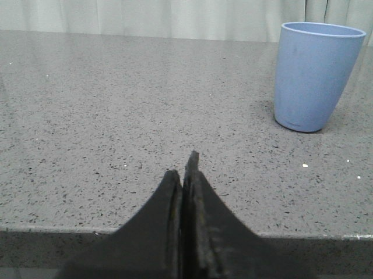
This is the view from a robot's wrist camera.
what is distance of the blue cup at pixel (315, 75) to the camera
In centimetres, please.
27.6 cm
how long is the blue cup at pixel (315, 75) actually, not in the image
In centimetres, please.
12.0 cm
